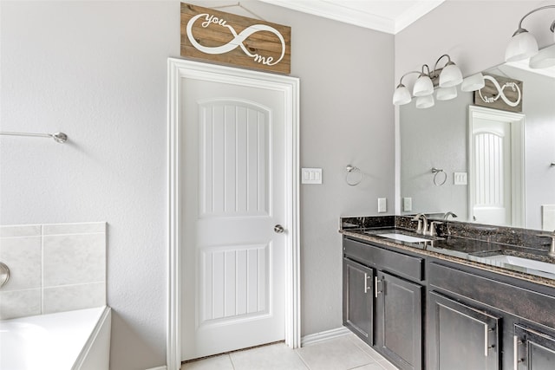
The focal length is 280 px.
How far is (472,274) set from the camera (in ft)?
4.29

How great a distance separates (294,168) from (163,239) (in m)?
1.03

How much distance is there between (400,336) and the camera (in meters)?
1.70

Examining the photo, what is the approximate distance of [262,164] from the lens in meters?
2.09

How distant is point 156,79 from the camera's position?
1776 mm

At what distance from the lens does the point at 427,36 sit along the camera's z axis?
85.0 inches

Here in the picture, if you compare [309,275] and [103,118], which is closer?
[103,118]

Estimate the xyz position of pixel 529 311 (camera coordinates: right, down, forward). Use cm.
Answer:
(99, 50, 110)

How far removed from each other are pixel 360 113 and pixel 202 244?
164 centimetres

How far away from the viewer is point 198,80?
6.31 feet

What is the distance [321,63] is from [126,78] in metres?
1.41

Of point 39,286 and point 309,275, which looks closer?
point 39,286

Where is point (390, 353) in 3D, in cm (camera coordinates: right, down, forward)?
(72, 107, 176)

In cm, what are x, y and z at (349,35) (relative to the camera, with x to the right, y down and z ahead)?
(60, -123, 230)

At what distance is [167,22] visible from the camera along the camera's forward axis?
1.80 m

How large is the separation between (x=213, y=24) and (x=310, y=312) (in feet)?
7.26

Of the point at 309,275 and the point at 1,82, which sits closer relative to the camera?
the point at 1,82

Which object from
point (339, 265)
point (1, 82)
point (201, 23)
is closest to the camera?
point (1, 82)

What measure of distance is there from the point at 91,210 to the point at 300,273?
147 centimetres

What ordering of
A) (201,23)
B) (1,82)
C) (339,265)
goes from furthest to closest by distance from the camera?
(339,265), (201,23), (1,82)

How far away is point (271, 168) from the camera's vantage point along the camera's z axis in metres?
2.11

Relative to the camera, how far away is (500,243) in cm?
173

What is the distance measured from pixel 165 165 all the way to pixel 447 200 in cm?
202
